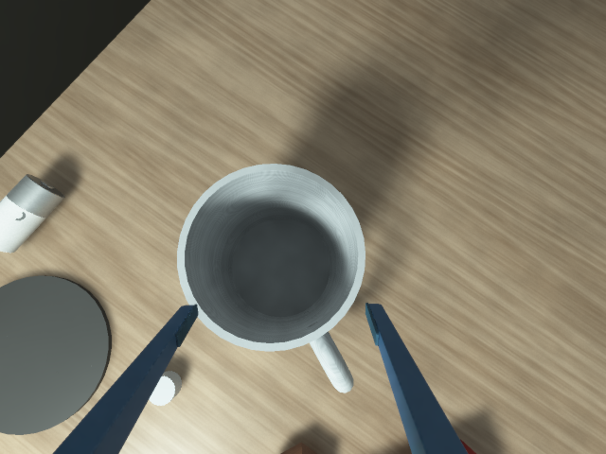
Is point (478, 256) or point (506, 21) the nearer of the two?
point (478, 256)

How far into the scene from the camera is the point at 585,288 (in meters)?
0.238

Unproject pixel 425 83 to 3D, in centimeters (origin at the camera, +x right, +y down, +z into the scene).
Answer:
(10.2, -11.9, 26.5)

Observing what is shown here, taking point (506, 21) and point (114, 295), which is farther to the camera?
point (506, 21)

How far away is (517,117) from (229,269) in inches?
10.23

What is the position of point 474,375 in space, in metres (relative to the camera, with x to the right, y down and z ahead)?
(0.121, 0.105, 0.225)

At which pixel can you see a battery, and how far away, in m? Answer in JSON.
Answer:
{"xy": [26, 210], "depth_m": 0.213}

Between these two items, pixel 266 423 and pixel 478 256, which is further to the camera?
pixel 478 256

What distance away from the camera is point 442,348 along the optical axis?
22.7 cm

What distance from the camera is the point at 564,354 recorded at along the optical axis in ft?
0.751

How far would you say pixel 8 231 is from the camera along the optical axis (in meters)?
0.211

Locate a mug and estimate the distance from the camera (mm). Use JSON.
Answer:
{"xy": [274, 262], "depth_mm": 230}

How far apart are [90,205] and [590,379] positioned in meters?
0.384

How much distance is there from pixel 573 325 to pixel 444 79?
214 millimetres

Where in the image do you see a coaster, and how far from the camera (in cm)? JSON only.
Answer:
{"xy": [49, 352], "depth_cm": 21.5}

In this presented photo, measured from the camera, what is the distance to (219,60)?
263 mm

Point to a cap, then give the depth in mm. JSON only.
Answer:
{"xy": [167, 389], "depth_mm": 205}

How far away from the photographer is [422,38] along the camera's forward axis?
0.272 metres

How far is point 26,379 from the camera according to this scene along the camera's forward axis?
0.211 metres

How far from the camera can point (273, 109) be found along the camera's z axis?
10.09 inches

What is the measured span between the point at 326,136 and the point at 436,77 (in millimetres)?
109
